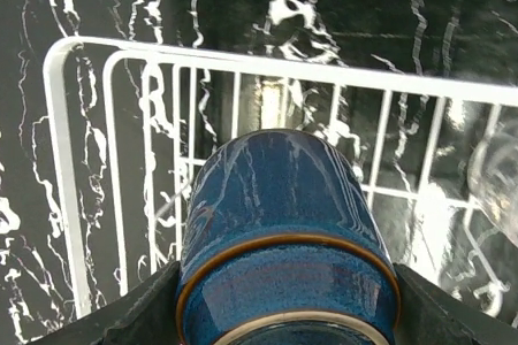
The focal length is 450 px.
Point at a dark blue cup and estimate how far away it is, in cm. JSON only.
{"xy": [283, 281], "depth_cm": 10.2}
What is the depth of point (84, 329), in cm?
9.1
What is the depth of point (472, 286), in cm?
31.3
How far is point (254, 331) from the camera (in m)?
0.101
